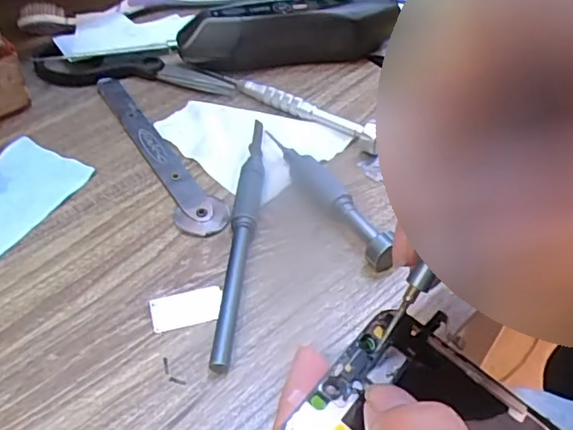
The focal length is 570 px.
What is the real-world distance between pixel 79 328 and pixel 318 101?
19.9 centimetres

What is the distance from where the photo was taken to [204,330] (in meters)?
0.243

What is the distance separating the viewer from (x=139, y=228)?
0.280 metres

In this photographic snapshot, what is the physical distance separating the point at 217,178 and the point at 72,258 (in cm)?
8.4

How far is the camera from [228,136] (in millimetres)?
321

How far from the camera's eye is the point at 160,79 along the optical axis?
363mm

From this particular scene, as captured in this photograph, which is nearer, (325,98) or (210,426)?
(210,426)

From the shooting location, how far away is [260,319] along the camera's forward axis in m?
0.248

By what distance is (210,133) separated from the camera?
1.064 feet

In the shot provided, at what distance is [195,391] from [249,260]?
0.224 feet

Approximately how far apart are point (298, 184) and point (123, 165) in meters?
0.098

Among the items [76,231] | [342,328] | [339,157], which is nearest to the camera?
[342,328]

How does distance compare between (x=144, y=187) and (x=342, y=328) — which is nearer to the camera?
(x=342, y=328)

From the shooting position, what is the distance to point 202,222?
0.923 ft

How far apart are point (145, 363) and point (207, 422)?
0.120 feet

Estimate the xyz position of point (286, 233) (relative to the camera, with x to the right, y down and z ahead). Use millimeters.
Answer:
(0, 9, 281)

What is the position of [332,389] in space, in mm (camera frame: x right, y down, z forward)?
(15, 55, 181)

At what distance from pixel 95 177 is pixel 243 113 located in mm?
92

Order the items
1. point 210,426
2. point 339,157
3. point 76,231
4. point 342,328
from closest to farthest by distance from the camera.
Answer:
1. point 210,426
2. point 342,328
3. point 76,231
4. point 339,157

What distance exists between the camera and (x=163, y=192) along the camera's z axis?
0.973 feet

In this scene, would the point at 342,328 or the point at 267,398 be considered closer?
the point at 267,398

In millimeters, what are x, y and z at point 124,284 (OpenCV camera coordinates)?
(-73, 32, 257)

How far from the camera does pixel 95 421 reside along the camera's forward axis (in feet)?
0.703
